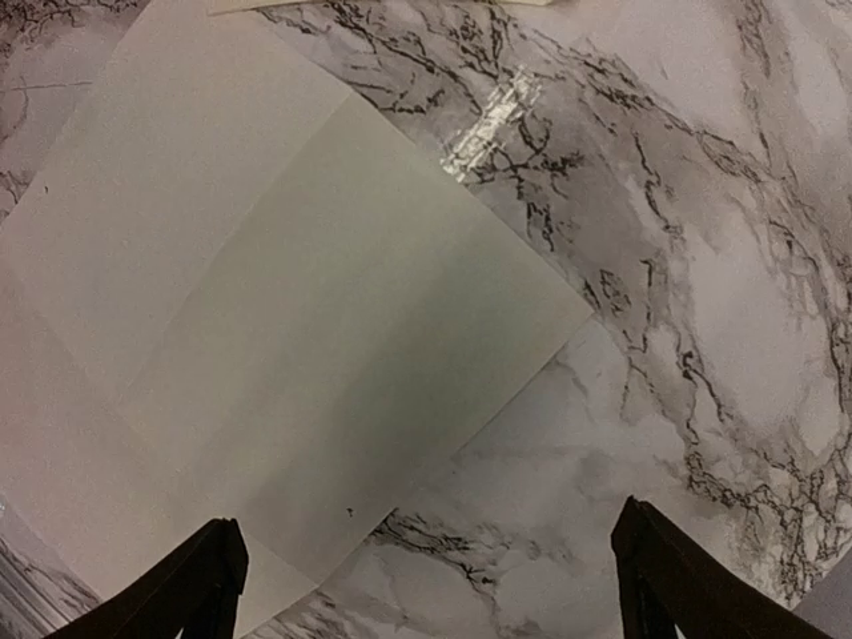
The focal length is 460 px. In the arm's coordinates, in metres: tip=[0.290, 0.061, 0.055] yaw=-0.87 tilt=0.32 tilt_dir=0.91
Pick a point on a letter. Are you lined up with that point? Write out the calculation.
Letter: pixel (266, 306)
Going straight down, the gripper lands at: (428, 462)
Offset right in the picture ~ -0.049 m
Offset up in the picture ~ 0.049 m
Picture right, in the arm's axes = (cos(yaw), sin(yaw)) = (cos(-0.87), sin(-0.87)) = (0.645, -0.764)
Picture up, in the arm's axes = (-sin(yaw), cos(yaw)) = (0.764, 0.645)
Move = offset right * picture right + offset up * picture up = -0.049 * (0.645, -0.764) + 0.049 * (0.764, 0.645) = (0.006, 0.069) m
New position = tip + move = (0.290, 0.061) + (0.006, 0.069) = (0.296, 0.130) m
Length of the move = sqrt(0.006**2 + 0.069**2) = 0.069 m
Lined up (within 0.02 m)? 0.069 >= 0.02, so no
